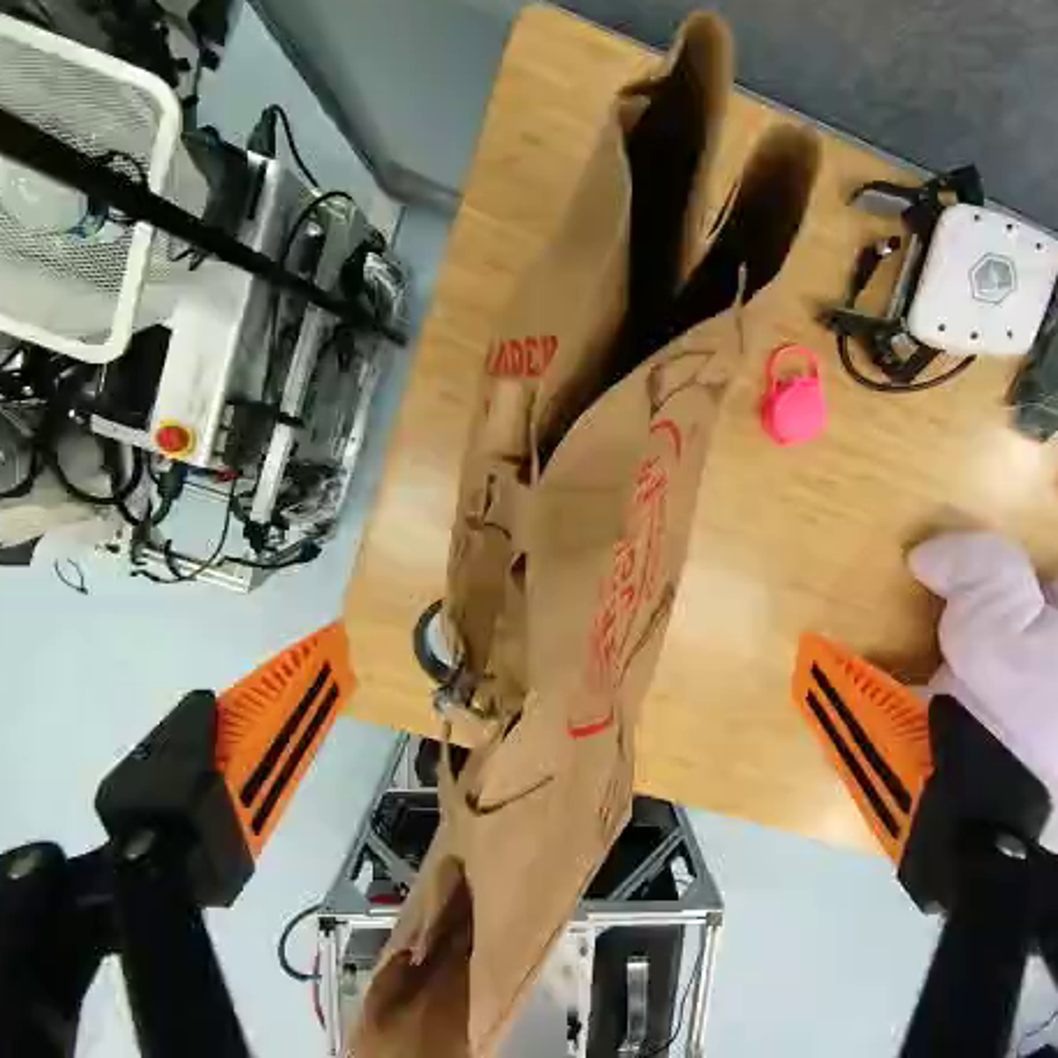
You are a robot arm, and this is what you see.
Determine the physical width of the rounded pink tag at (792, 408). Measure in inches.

That'd be about 1.8 in.

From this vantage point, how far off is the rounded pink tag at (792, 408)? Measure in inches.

18.0 in from the camera.

